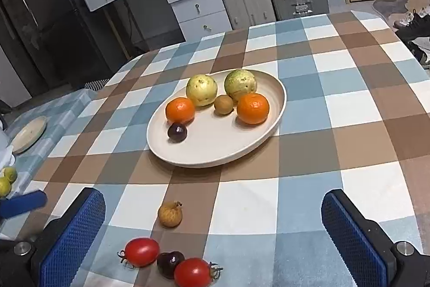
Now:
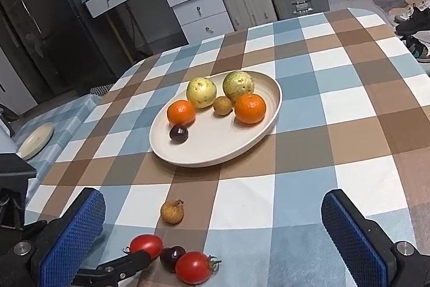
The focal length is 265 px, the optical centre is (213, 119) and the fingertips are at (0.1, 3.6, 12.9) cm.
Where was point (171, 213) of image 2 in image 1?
[169, 215]
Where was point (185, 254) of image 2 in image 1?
[185, 260]
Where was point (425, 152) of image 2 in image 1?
out of view
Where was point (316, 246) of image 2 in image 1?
[323, 253]
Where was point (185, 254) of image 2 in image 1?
[184, 261]
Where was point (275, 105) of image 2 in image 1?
[279, 105]
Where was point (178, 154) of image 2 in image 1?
[176, 154]
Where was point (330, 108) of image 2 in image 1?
[335, 111]
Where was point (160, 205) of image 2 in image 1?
[157, 207]
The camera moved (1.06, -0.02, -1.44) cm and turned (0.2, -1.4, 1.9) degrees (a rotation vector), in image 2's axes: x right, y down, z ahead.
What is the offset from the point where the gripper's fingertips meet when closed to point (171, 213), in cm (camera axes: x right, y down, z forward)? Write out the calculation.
Same point in image 1: (169, 215)
Lens distortion: small
Without the rotation = (169, 215) rotated by (-0.2, 1.4, -1.9) degrees = (179, 217)
Disparity in x = 179 - 171 = 8 px, too small to triangulate
Estimated depth: about 27.9 cm
Right of the camera: about -4.7 cm
Down from the camera: about 10.4 cm
From the fingertips = (right, down, depth) - fingertips = (-4.7, 10.4, 27.9) - (0.1, 3.6, 12.9) = (-4.8, 6.8, 15.0) cm
Between the fingers? no
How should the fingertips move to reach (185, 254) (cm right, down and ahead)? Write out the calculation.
Same point in image 1: (185, 260)
Lens distortion: noticeable, but triangulation still works here
Without the rotation = (185, 260) rotated by (-0.2, 1.4, -1.9) degrees = (196, 262)
Disparity in x = 196 - 185 = 11 px
Pixels from centre = 196 - 213 = -17 px
Depth = (focal length * move right - pixels from centre * move ahead) / disparity = (265 * 1.06 - (-17) * (-1.44)) / 11 = (280.9 - 24.48) / 11 = 256.42 / 11 = 23.3 cm
Right of the camera: about -2.7 cm
Down from the camera: about 13.2 cm
From the fingertips = (right, down, depth) - fingertips = (-2.7, 13.2, 23.3) - (0.1, 3.6, 12.9) = (-2.8, 9.6, 10.4) cm
Between the fingers? no
